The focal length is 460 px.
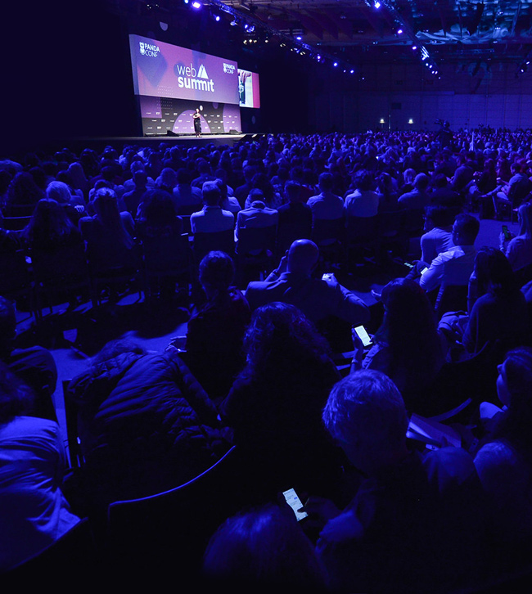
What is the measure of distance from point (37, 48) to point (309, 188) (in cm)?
1093

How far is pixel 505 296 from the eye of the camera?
8.58 feet

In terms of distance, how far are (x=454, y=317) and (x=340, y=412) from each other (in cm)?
226

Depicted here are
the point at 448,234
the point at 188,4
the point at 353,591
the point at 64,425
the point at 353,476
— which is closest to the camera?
the point at 353,591

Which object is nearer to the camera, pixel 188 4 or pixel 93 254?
pixel 93 254

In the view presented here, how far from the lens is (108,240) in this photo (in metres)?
4.64

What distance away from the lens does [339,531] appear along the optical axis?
121cm

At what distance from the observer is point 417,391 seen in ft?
7.14

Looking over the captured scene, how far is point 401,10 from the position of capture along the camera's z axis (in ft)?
58.0

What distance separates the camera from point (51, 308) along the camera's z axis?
485cm

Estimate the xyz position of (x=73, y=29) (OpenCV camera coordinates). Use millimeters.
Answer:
(-5826, -8077, 13938)

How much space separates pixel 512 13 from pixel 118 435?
77.6ft

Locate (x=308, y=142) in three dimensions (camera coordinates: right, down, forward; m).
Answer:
(1.68, -6.05, 18.08)

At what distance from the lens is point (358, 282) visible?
5.78 metres

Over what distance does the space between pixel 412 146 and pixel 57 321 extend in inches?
648

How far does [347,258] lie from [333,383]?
4040 mm

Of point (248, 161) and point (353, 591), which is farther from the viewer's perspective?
point (248, 161)

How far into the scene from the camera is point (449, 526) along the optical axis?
3.93ft

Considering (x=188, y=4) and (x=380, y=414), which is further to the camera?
(x=188, y=4)

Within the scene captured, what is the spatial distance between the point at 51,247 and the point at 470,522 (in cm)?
421

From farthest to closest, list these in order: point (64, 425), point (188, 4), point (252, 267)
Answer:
point (188, 4) > point (252, 267) > point (64, 425)

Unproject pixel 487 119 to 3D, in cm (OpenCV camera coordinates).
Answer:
(1638, -1311, 3412)

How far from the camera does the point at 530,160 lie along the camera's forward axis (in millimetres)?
10242
